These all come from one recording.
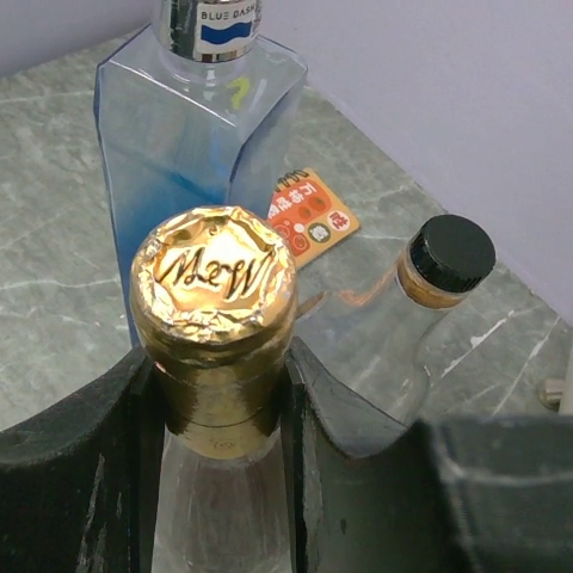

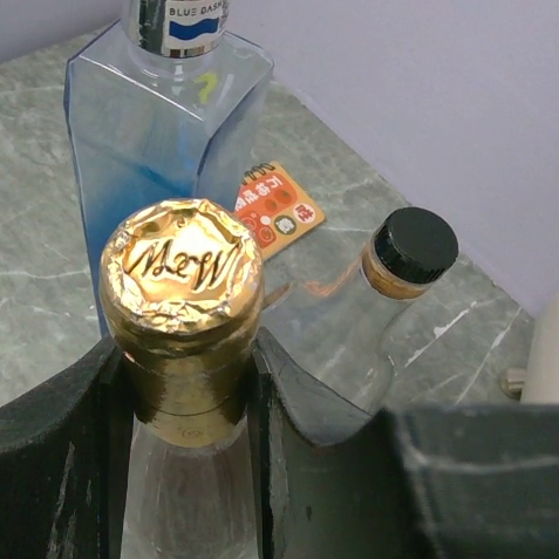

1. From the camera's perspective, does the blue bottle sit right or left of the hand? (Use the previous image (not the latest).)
left
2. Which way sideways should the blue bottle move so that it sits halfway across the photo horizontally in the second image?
right
